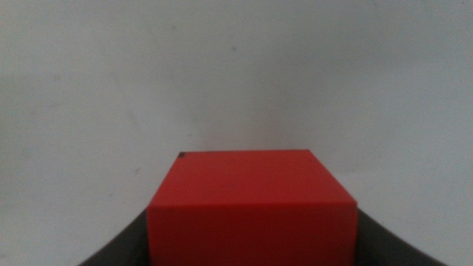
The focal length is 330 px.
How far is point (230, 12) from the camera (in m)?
0.157
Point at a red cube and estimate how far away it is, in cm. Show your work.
Pixel: (251, 207)
Endpoints: (147, 207), (356, 207)
Apparent span = 356 - 147 = 209 px
True span ≈ 5.8 cm
Depth = focal length × true span / apparent span = 330 × 5.8 / 209 = 9.2 cm
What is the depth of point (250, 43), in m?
0.159
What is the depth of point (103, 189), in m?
0.160
